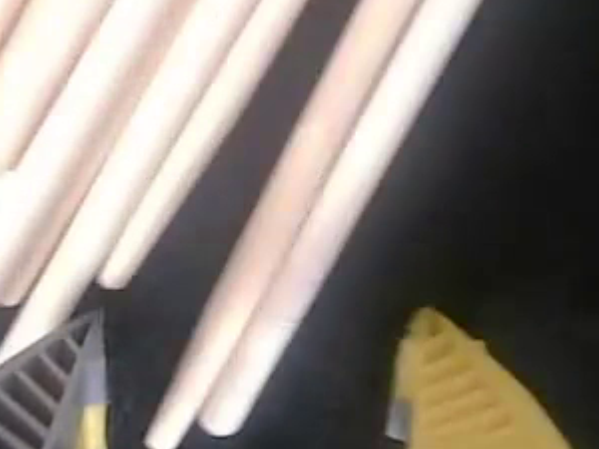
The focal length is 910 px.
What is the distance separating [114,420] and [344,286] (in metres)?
0.04

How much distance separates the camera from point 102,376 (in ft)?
0.38

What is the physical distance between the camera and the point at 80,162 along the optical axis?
0.382 ft

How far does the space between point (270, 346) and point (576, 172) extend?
4.5 cm

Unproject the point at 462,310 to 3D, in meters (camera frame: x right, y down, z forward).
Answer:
(0.022, 0.011, 0.125)

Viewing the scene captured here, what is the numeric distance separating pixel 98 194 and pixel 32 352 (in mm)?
22

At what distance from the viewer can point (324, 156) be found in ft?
0.38

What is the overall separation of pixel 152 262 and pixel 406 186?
0.04m

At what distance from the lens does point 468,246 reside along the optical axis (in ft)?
0.40

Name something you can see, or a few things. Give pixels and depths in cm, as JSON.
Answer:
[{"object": "loose chopsticks", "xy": [188, 32], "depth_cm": 11.1}]

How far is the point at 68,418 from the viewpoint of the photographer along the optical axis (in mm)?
106

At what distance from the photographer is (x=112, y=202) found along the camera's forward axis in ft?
0.39

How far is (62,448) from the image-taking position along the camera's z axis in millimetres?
103

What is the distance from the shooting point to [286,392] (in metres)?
0.13

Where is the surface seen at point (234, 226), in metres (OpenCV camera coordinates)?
(-0.009, 0.000, 0.120)
